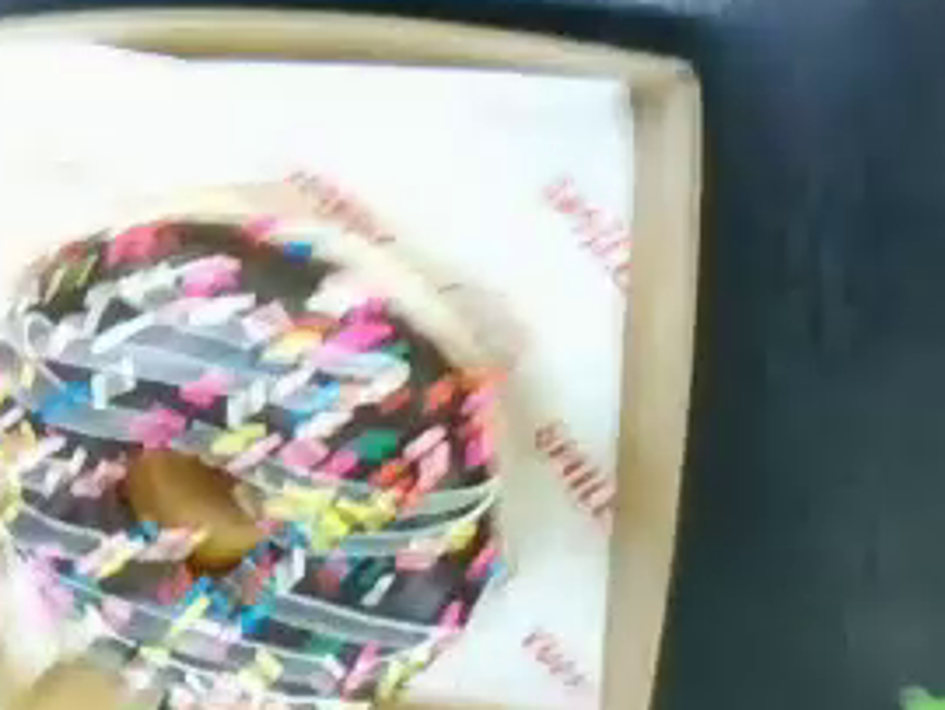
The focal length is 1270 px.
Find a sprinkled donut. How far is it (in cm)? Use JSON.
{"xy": [215, 449], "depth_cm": 19.1}
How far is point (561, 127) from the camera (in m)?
0.17
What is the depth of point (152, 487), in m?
0.20
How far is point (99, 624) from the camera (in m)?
0.21
